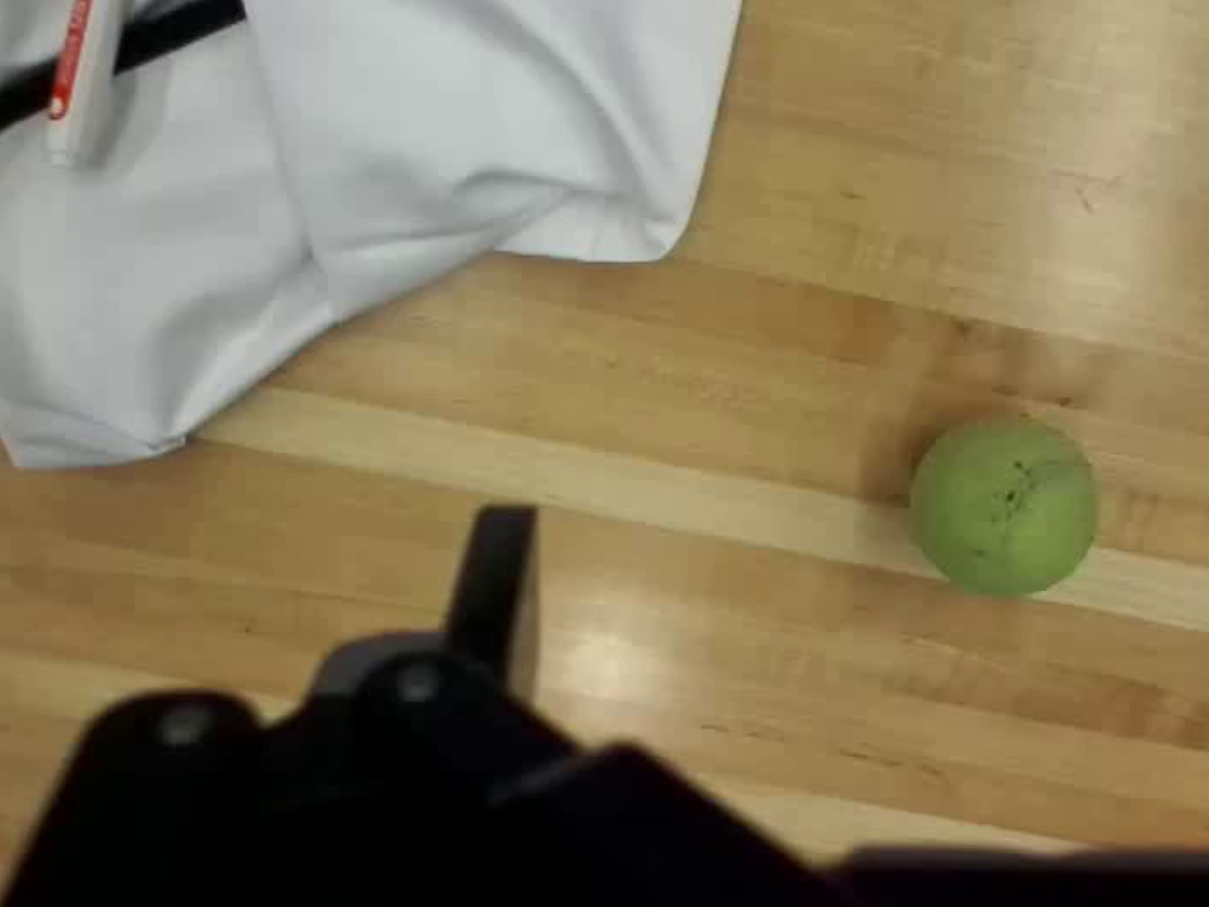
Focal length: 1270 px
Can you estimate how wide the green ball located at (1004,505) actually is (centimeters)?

~6.5 centimeters

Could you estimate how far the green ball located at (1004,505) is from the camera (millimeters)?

~434 millimeters

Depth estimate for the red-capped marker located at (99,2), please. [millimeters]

~401 millimeters

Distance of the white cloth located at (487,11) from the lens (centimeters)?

~40.4 centimeters

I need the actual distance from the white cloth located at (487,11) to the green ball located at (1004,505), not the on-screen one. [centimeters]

~23.7 centimeters

